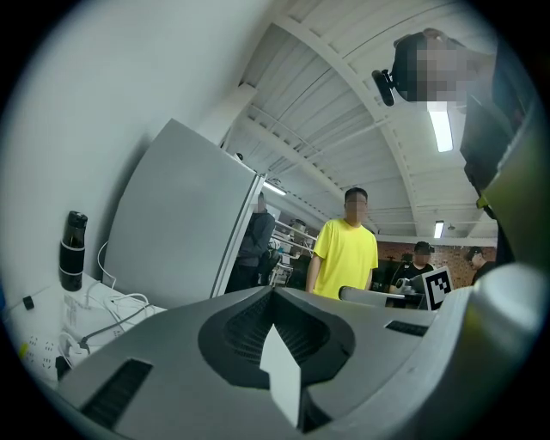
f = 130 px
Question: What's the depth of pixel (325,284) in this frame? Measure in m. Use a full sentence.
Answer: Pixel (325,284) is at a depth of 0.92 m.

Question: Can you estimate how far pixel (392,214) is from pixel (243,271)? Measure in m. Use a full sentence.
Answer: The distance from pixel (243,271) to pixel (392,214) is 3.60 m.

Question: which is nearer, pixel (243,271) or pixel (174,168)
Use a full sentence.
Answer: When pixel (243,271) and pixel (174,168) are compared by distance to the camera, the closer is pixel (174,168).

